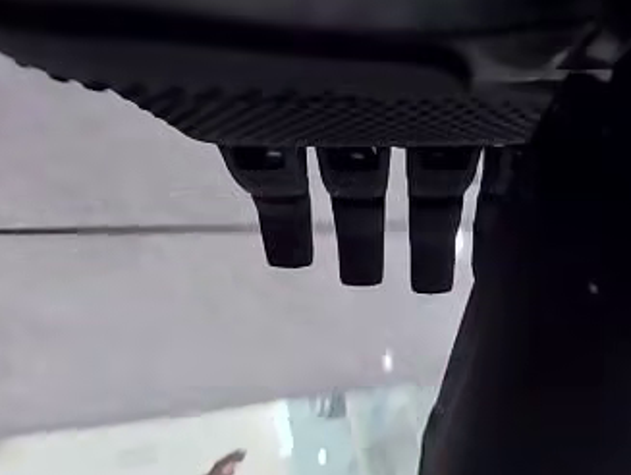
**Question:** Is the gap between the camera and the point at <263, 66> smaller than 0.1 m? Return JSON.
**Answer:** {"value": true}

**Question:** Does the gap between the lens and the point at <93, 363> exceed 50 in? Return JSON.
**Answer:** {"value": false}

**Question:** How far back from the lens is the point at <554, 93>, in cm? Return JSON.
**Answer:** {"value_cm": 6.8}

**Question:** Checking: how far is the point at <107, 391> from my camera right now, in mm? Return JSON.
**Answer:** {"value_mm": 636}

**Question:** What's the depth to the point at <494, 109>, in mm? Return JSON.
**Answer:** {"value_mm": 76}

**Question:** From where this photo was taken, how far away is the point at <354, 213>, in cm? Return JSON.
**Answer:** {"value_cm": 16.6}

